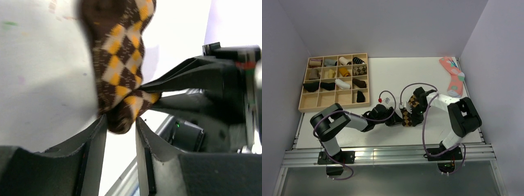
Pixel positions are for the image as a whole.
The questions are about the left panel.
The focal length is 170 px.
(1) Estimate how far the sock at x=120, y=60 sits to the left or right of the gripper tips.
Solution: left 0.2 cm
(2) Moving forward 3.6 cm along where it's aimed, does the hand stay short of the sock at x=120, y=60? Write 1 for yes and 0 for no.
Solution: 1
